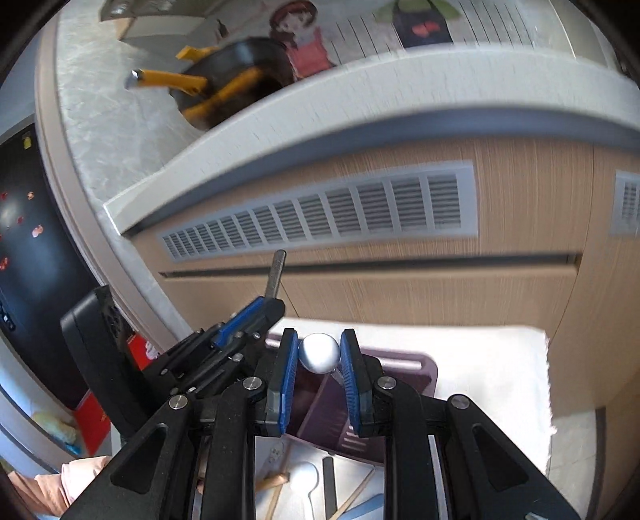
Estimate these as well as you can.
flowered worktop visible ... no
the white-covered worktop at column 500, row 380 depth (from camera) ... 21 cm
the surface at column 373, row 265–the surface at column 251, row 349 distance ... 20 cm
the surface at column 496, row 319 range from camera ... 27 cm
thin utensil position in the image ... column 319, row 352
